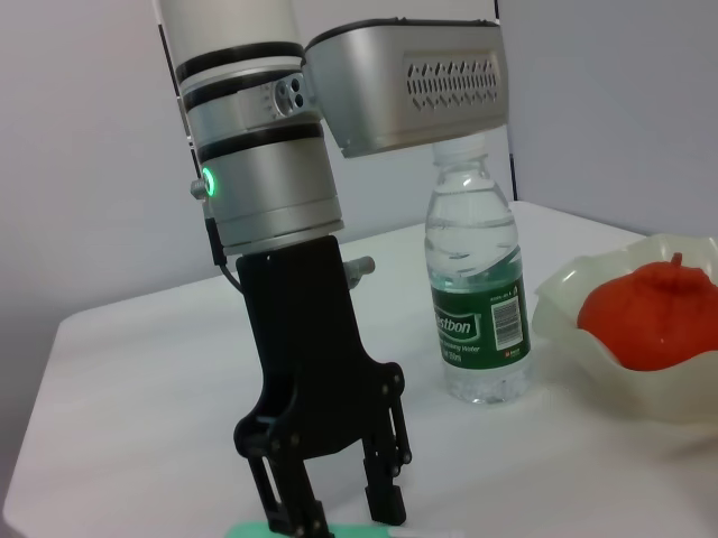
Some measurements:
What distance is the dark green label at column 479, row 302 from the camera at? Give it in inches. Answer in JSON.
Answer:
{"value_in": 16.3}
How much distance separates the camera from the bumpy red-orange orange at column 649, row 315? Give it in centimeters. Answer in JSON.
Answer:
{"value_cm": 42.3}
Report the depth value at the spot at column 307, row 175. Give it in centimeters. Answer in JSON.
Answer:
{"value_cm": 28.5}
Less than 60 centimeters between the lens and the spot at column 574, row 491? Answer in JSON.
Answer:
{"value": true}
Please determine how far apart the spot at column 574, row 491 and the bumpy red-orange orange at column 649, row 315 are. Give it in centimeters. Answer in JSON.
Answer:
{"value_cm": 12.7}
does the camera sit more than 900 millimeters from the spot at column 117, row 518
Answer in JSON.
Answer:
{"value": false}
